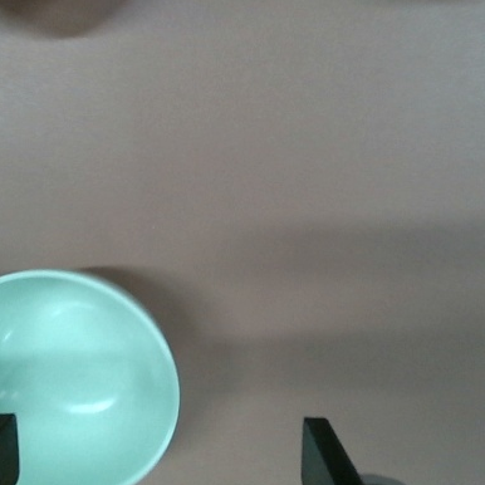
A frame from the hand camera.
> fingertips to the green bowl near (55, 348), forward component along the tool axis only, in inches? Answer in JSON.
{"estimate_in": 5.3}
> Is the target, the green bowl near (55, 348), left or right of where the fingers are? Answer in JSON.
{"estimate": "left"}
